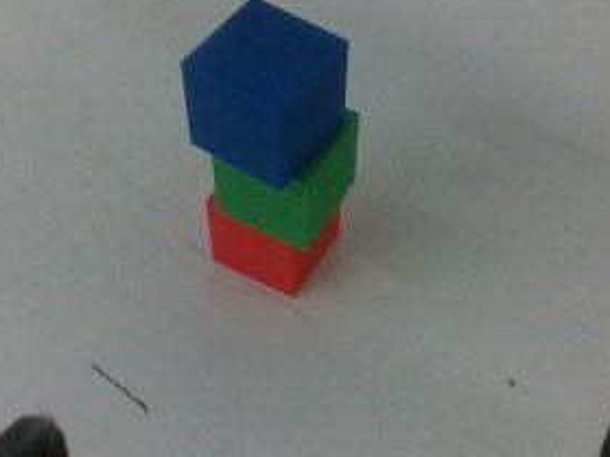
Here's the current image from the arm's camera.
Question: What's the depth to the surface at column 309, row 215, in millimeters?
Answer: Depth: 448mm.

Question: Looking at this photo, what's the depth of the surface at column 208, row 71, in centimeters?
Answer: The surface at column 208, row 71 sits about 40.2cm away.

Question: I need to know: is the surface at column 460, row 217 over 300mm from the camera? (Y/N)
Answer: Y.

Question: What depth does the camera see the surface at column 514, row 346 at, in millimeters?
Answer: That's 494mm.

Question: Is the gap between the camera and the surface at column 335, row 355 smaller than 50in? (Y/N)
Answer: Y.

